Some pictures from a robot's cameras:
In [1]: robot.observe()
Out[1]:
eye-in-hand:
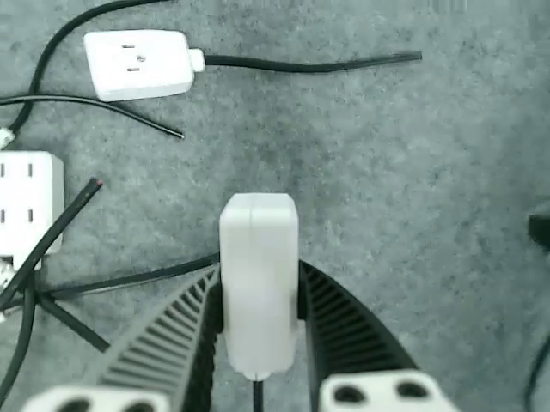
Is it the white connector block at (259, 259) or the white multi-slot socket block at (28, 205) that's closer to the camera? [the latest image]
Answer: Going with the white connector block.
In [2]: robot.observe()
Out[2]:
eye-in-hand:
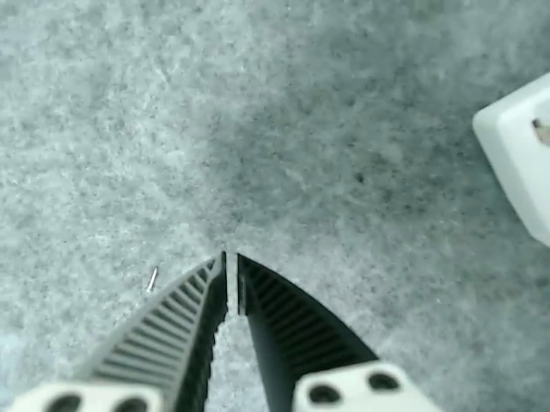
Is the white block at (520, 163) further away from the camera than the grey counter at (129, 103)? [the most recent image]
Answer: no
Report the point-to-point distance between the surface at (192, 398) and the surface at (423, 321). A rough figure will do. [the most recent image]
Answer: Around 0.09 m.
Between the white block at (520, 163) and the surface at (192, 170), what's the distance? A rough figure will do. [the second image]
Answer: Close to 0.10 m.
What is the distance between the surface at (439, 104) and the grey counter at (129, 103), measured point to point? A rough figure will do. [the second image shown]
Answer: Straight line: 0.10 m.
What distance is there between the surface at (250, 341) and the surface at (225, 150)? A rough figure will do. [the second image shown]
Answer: Roughly 0.07 m.
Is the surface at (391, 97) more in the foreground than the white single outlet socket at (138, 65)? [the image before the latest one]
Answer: no
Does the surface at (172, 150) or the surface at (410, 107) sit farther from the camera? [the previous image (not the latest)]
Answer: That's the surface at (410, 107).
